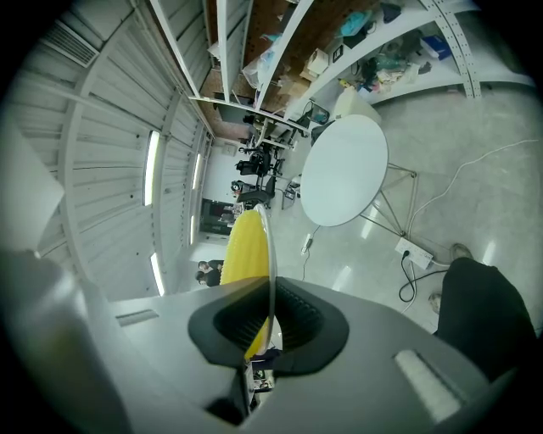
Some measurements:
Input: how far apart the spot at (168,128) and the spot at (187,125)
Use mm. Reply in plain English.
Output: The segment joining the spot at (168,128) and the spot at (187,125) has a length of 1369 millimeters.
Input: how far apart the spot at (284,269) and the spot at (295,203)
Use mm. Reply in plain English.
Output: The segment joining the spot at (284,269) and the spot at (295,203) has a length of 1120 millimeters.
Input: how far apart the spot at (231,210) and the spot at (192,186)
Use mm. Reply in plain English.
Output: The segment joining the spot at (231,210) and the spot at (192,186) has a length of 1517 millimeters.
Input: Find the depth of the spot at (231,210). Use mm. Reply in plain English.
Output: From the lens, the spot at (231,210) is about 4193 millimeters away.
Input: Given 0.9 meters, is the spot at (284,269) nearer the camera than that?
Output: no
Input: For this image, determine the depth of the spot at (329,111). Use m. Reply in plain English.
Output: The z-distance from the camera to the spot at (329,111) is 1.219 meters.
